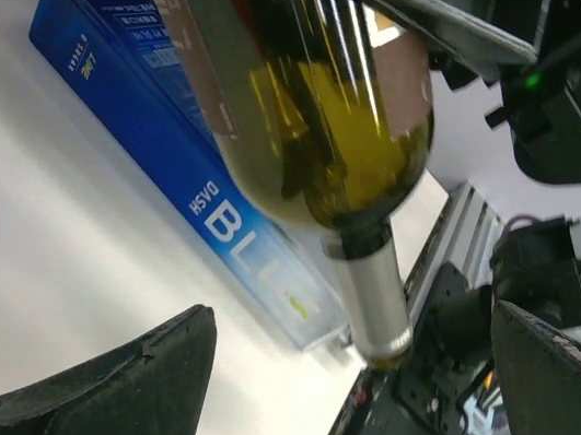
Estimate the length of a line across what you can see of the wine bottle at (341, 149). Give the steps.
Actual span ≈ 6.5 cm
Opposite edges: (243, 192), (431, 111)
Apparent span = √((431 − 243)² + (192 − 111)²) = 205 px
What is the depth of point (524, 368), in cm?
11.9
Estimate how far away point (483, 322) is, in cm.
39.5
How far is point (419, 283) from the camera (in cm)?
47.3
